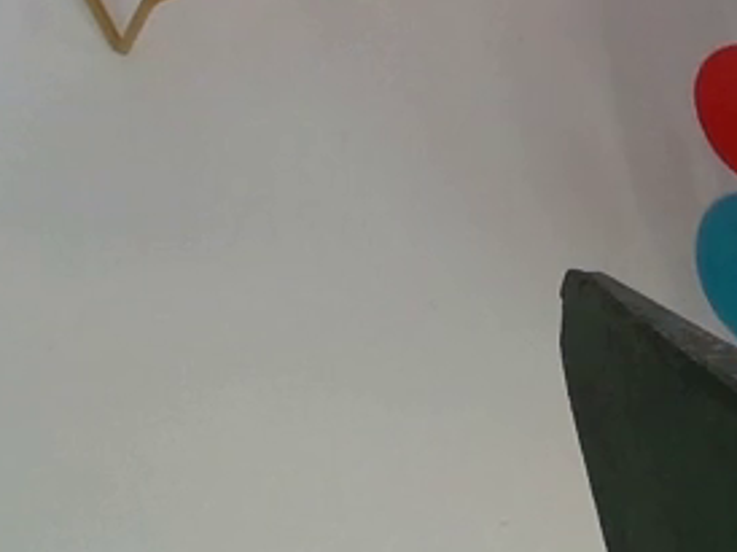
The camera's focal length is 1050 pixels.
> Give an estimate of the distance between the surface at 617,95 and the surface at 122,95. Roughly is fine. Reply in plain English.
The distance from the surface at 617,95 to the surface at 122,95 is 23cm.
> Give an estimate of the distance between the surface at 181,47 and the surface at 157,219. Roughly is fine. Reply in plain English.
The distance from the surface at 181,47 to the surface at 157,219 is 7cm.
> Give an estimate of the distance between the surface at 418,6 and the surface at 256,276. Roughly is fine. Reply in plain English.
The distance from the surface at 418,6 to the surface at 256,276 is 15cm.
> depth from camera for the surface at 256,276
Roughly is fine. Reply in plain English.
The distance between the lens and the surface at 256,276 is 39cm.
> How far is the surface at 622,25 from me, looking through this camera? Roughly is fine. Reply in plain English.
The camera is separated from the surface at 622,25 by 49cm.
